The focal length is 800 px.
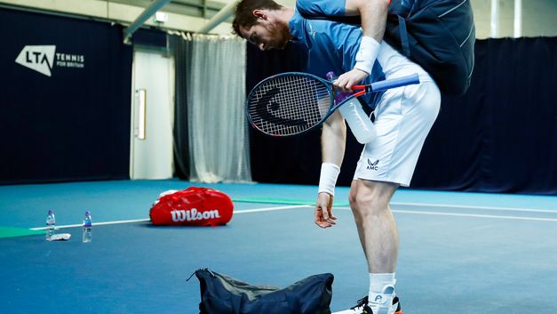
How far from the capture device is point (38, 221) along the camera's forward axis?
6.93m

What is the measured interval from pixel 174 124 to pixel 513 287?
10057 millimetres

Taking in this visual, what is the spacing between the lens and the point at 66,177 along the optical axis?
40.5 ft

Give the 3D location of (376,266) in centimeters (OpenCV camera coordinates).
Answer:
(36, 40, 290)

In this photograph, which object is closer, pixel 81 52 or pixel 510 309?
pixel 510 309

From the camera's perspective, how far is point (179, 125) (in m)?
13.5

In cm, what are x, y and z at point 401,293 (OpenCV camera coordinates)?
(59, 65, 382)

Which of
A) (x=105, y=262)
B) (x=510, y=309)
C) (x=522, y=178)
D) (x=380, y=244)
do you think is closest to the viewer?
(x=380, y=244)

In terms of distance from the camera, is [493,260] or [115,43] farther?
[115,43]

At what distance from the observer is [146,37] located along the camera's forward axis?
1318cm

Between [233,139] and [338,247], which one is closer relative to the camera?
[338,247]

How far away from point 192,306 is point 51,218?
2.55 metres

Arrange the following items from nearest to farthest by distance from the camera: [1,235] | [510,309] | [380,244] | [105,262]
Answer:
1. [380,244]
2. [510,309]
3. [105,262]
4. [1,235]

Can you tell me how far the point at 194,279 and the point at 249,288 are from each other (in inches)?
40.8

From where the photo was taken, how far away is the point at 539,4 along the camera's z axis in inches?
718

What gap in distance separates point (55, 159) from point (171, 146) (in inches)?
89.8

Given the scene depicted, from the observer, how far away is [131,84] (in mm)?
13376

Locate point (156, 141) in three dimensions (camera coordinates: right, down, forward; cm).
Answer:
(-208, -26, 1370)

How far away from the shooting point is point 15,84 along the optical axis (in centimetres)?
1163

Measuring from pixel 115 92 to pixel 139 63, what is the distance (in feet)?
2.28

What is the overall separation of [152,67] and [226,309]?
36.6 feet

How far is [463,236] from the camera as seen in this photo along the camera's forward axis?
6081 millimetres

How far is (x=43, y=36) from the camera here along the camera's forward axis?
1186 cm
